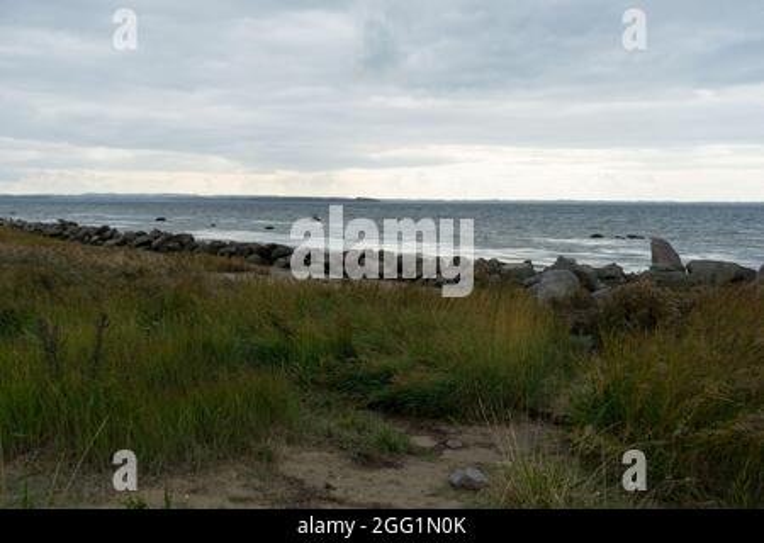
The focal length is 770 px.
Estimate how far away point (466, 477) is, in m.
4.418
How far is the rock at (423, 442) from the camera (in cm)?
536.7
